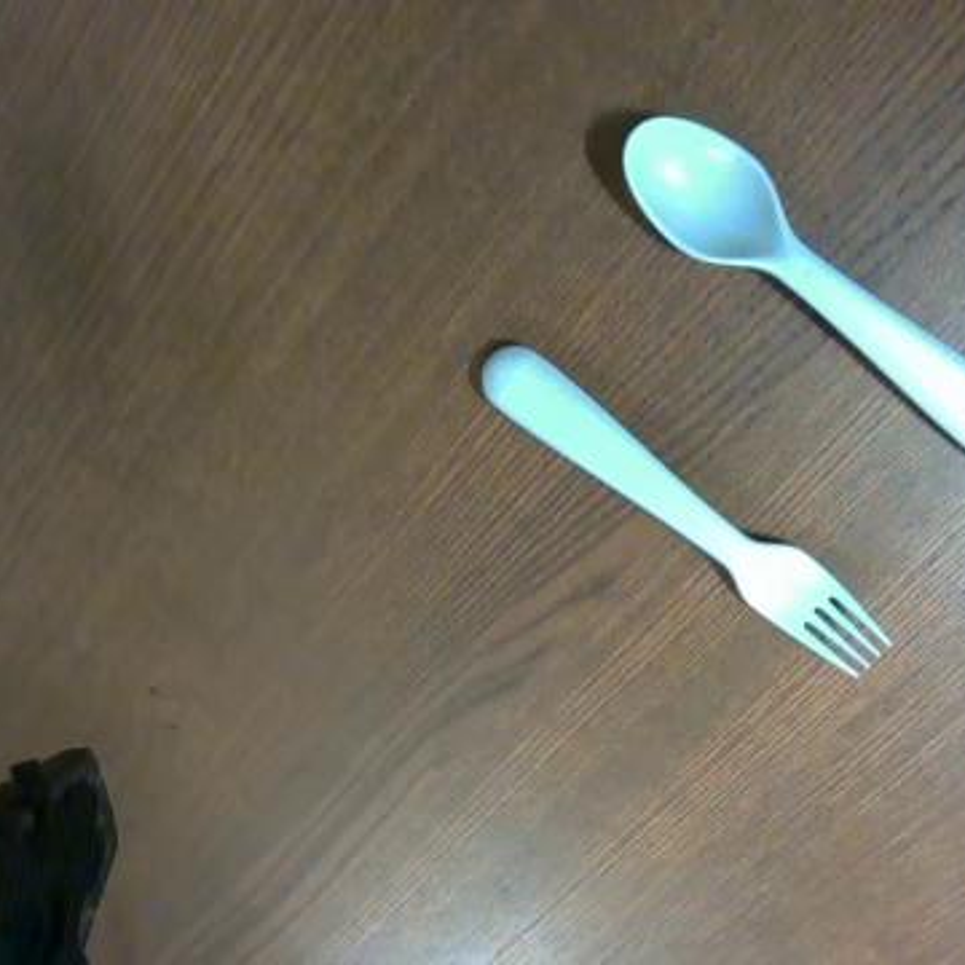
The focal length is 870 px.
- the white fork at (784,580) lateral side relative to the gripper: Right
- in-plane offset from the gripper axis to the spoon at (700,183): 2 inches to the right, 2 inches up
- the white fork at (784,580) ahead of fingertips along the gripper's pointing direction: 7 inches
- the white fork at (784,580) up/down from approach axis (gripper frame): 3 inches down
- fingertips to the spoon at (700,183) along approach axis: 8 inches
